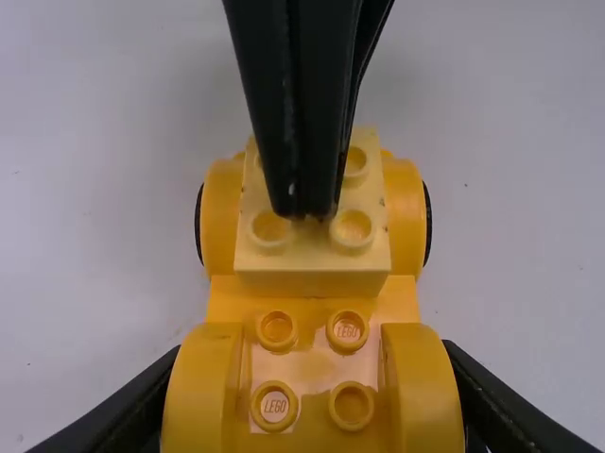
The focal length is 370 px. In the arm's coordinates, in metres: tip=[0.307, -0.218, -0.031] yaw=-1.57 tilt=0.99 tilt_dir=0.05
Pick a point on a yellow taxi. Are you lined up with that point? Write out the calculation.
Yellow taxi: pixel (317, 364)
Going straight down, the gripper lands at: (312, 363)
Gap right in the picture ≈ 0.002 m
Gap up in the picture ≈ -0.003 m
Picture right, in the arm's axes = (cos(yaw), sin(yaw)) = (cos(-1.57), sin(-1.57)) = (0.001, -1.000)
Picture up, in the arm's axes = (-sin(yaw), cos(yaw)) = (1.000, 0.001)
Move = gap right · picture right + gap up · picture up = 0.002 · (0.001, -1.000) + (-0.003) · (1.000, 0.001) = (-0.003, -0.002) m
Target = tip + move = (0.307, -0.218) + (-0.003, -0.002) = (0.304, -0.220) m
Length of the move = √((-0.003)² + (-0.002)²) = 0.004 m
Lined up (within 0.02 m)? 0.004 < 0.02, so yes
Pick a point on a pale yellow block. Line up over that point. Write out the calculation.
Pale yellow block: pixel (312, 255)
Going straight down, the gripper lands at: (312, 363)
Gap right in the picture ≈ 0.002 m
Gap up in the picture ≈ 0.015 m
Picture right, in the arm's axes = (cos(yaw), sin(yaw)) = (cos(-1.57), sin(-1.57)) = (0.001, -1.000)
Picture up, in the arm's axes = (-sin(yaw), cos(yaw)) = (1.000, 0.001)
Move = gap right · picture right + gap up · picture up = 0.002 · (0.001, -1.000) + 0.015 · (1.000, 0.001) = (0.015, -0.002) m
Target = tip + move = (0.307, -0.218) + (0.015, -0.002) = (0.322, -0.220) m
Length of the move = √(0.015² + (-0.002)²) = 0.015 m
Lined up already (within 0.02 m)? 0.015 < 0.02, so yes
